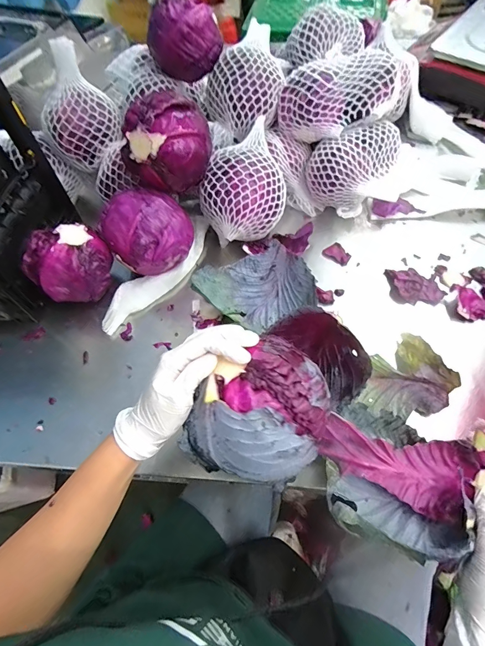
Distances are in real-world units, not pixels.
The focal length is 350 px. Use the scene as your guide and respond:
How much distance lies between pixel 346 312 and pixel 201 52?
0.456 meters

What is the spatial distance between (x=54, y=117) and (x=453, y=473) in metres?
0.724

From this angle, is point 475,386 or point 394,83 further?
point 394,83

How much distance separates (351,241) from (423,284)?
0.135m

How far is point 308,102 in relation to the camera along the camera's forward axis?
1.745 feet

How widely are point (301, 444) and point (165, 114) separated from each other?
0.423m

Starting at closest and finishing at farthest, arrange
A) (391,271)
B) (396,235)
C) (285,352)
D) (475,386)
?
(285,352) < (475,386) < (391,271) < (396,235)

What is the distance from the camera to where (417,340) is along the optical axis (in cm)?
45.5

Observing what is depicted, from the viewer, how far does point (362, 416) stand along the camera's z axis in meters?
0.396

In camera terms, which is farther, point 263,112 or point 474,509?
point 263,112

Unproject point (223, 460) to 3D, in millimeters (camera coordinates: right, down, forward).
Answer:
(-17, 125, 318)

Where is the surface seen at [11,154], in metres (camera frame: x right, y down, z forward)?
(-0.386, -0.283, 0.587)

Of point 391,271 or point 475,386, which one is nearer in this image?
point 475,386

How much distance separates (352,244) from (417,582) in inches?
20.71

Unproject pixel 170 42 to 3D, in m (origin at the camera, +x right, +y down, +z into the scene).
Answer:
(-0.104, -0.406, 0.506)

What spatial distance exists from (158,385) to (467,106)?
87.3 cm

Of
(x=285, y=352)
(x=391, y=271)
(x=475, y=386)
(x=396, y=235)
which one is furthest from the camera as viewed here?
(x=396, y=235)

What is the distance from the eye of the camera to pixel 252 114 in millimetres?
553

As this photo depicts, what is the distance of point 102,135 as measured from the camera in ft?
1.878

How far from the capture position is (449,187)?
64.4cm

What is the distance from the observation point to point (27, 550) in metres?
0.302

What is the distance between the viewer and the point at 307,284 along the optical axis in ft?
1.663

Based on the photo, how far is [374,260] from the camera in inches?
22.26
